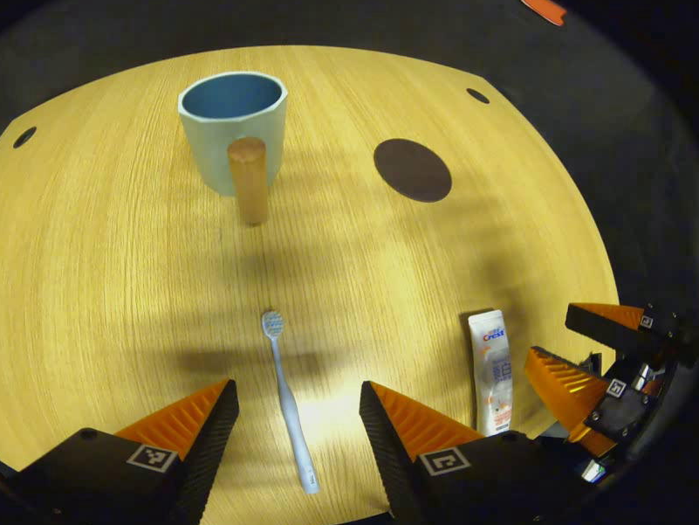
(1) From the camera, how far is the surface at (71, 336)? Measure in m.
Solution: About 0.15 meters.
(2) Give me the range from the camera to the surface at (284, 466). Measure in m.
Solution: Roughly 0.17 meters.
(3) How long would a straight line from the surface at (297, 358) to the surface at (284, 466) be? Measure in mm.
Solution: Approximately 116 millimeters.
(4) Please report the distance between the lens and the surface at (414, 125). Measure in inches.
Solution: 13 inches.
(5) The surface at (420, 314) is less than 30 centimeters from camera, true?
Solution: yes
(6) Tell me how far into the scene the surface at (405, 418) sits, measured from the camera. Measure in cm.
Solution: About 10 centimeters from the camera.
